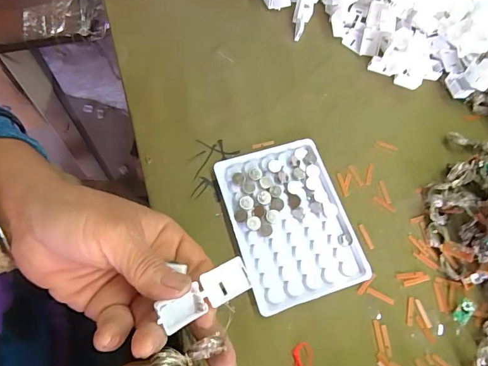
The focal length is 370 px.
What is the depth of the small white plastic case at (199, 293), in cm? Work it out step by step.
Opposite edges: (157, 322), (245, 270)
Physical size ≈ 5.9 cm
Apparent size = sqrt((245 - 157)^2 + (322 - 270)^2) = 102 px
Depth = focal length * physical size / apparent size = 370 * 5.9 / 102 = 21.4 cm
